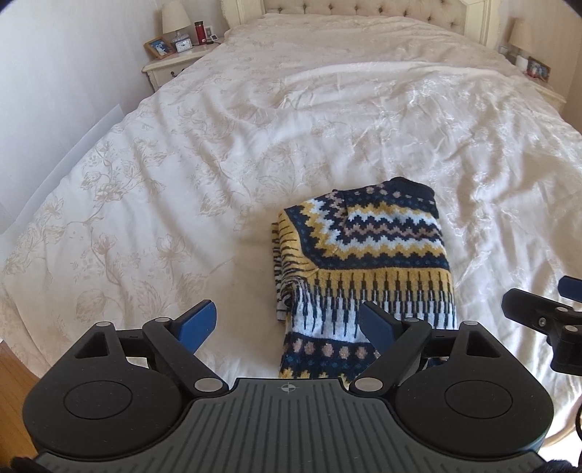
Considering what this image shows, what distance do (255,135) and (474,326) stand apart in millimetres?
484

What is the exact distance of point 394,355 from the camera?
7.3cm

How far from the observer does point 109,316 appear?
28.3cm

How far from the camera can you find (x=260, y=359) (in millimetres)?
266

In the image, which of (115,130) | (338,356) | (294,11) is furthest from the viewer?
(294,11)

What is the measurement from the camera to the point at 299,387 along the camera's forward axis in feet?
0.203

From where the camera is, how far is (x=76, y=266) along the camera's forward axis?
1.031 ft

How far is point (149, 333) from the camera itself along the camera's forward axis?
8.2cm

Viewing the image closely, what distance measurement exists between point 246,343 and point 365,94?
597 millimetres

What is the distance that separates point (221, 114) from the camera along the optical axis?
0.547 meters

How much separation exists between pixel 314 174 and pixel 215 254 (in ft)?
0.603

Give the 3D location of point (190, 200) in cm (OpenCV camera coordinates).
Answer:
(-14.8, -6.4, 38.8)

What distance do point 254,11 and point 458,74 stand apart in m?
1.215

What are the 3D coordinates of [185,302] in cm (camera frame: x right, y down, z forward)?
(-12.2, 7.1, 30.1)

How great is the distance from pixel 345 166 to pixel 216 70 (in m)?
0.669

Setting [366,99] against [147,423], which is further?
[366,99]

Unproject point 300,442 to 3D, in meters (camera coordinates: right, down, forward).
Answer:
(0.002, 0.040, 0.044)

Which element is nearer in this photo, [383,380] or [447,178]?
[383,380]

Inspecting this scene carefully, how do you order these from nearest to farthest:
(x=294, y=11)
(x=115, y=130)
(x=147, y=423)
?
(x=147, y=423)
(x=115, y=130)
(x=294, y=11)

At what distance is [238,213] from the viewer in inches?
14.51

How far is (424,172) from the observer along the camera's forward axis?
1.298 feet

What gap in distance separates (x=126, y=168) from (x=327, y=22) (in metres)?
1.167

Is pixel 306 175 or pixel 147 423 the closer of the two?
pixel 147 423
